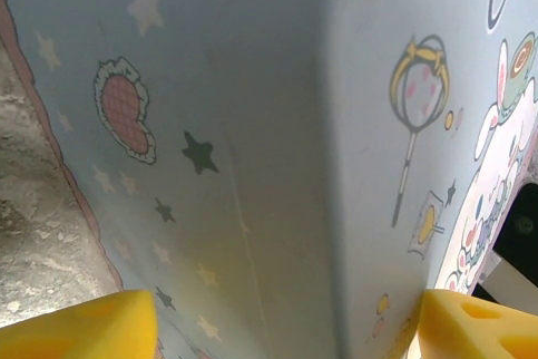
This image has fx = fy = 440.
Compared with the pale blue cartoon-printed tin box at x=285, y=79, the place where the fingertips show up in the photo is lower.
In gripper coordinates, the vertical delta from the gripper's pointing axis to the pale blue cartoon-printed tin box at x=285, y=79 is 59mm up.
